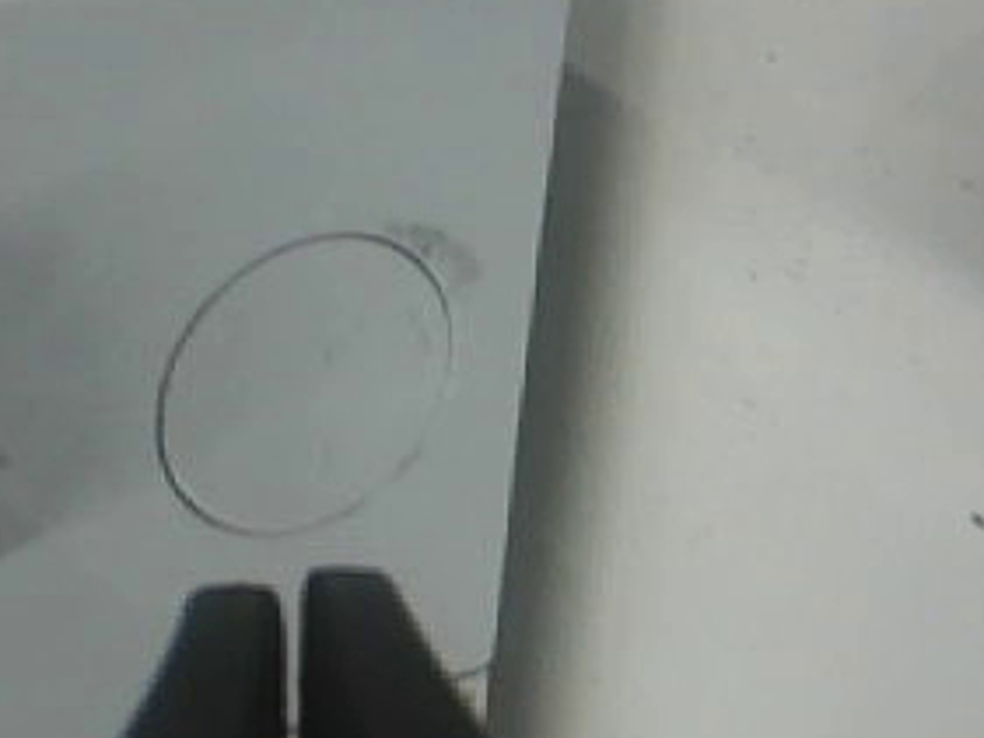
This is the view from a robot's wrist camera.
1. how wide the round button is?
1.4 inches
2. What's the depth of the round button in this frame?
6.9 inches
